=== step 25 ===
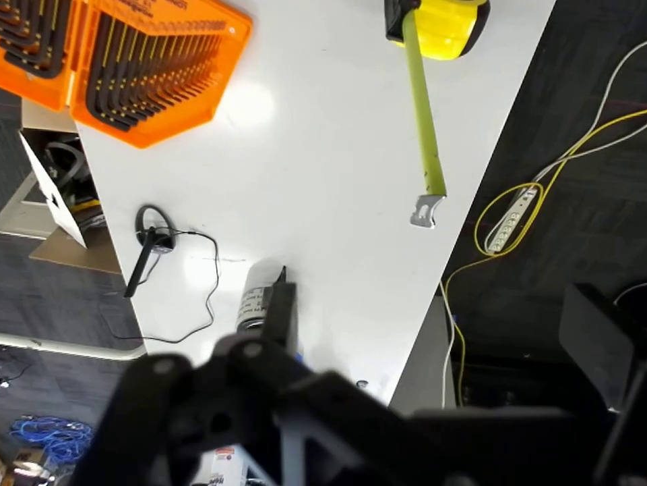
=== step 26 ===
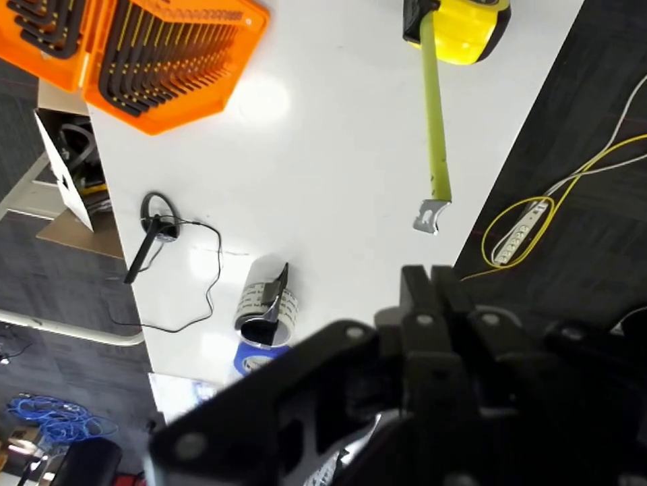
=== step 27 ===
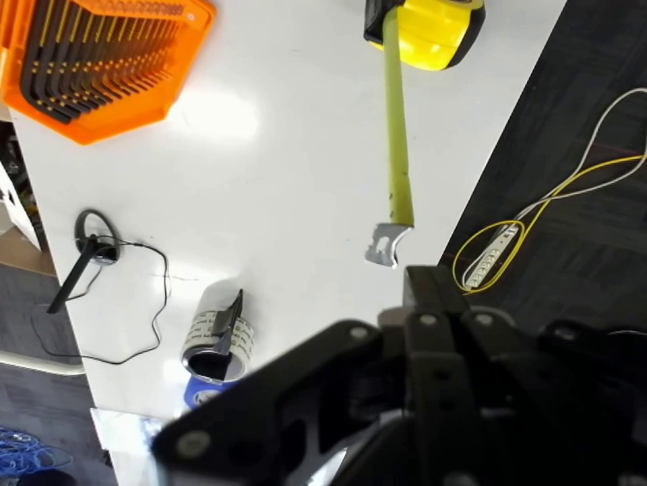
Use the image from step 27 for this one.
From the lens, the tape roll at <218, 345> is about 61 cm away.
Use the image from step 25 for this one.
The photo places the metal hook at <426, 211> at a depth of 24 cm.
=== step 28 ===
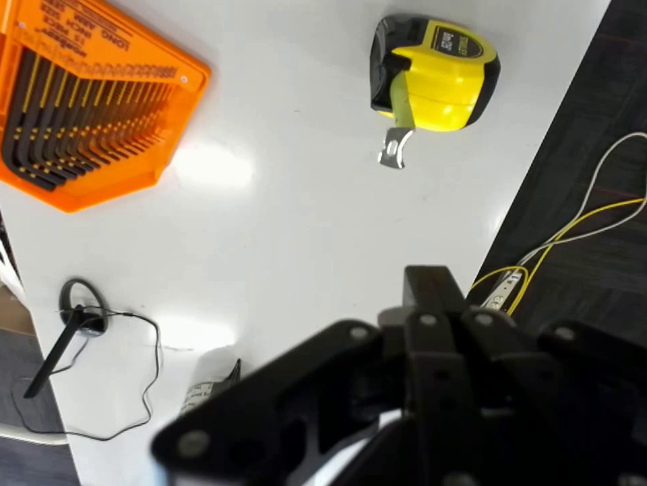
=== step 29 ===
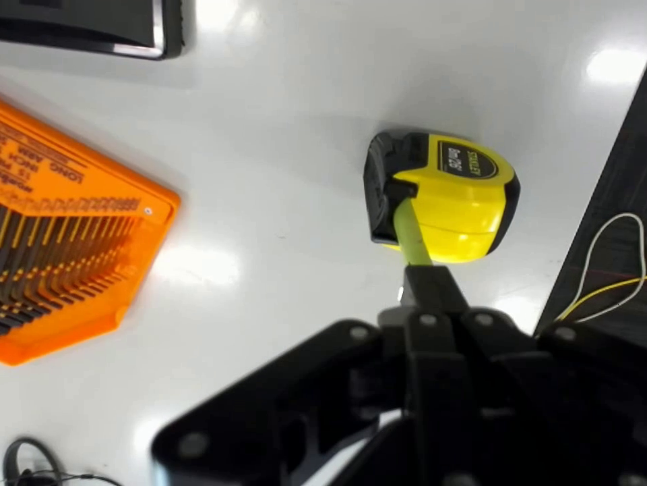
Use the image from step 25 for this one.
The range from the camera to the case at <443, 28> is 38 cm.
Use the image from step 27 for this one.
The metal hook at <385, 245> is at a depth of 18 cm.
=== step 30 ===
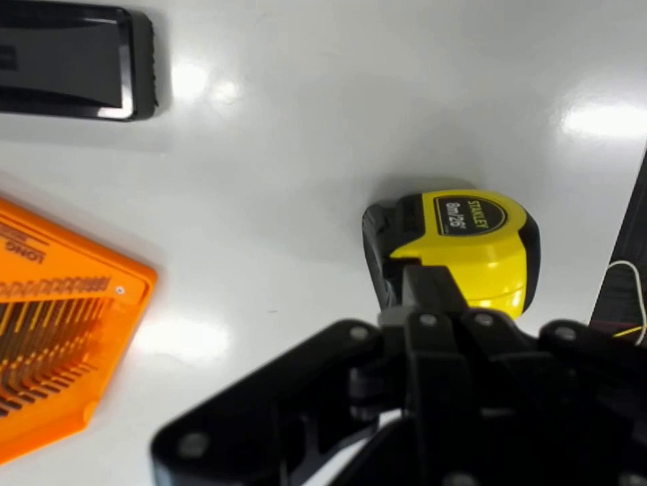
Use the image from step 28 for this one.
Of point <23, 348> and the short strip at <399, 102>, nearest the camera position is the short strip at <399, 102>.
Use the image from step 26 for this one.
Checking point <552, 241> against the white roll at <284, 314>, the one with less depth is the white roll at <284, 314>.
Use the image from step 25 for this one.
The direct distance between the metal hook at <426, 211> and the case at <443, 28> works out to 21 cm.
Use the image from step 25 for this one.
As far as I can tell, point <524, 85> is 159 cm from the camera.
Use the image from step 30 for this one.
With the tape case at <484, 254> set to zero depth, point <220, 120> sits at 4 cm.
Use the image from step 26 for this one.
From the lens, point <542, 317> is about 231 cm away.
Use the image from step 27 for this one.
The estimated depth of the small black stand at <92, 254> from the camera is 57 cm.
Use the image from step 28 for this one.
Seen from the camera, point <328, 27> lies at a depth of 35 cm.
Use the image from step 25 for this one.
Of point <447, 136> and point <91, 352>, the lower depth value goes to point <447, 136>.
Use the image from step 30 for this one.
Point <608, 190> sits 27 cm from the camera.
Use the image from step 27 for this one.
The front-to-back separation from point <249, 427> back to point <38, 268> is 117 cm.
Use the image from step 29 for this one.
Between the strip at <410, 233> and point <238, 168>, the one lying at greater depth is point <238, 168>.
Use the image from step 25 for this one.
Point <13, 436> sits 374 cm from the camera.
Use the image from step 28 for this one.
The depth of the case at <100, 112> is 39 cm.
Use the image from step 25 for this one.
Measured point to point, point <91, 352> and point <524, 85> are 150 cm apart.
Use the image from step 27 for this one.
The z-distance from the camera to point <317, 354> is 11 cm.
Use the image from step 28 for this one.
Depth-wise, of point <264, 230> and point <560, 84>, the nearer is point <560, 84>.
